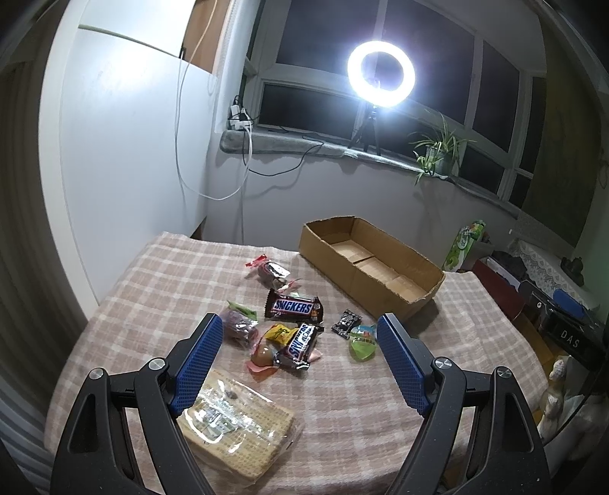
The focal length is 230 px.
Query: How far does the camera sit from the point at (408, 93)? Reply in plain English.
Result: The z-distance from the camera to the point at (408, 93) is 67.1 cm.
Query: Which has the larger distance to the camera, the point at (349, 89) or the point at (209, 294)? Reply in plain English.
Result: Looking at the point at (349, 89) and the point at (209, 294), the one further back is the point at (349, 89).
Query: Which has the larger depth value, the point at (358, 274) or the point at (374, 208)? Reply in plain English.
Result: From the camera's viewpoint, the farther of the point at (358, 274) and the point at (374, 208) is the point at (374, 208).
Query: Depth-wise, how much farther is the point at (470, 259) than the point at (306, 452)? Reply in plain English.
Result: The point at (470, 259) is more remote from the camera than the point at (306, 452) by 71.1 cm.
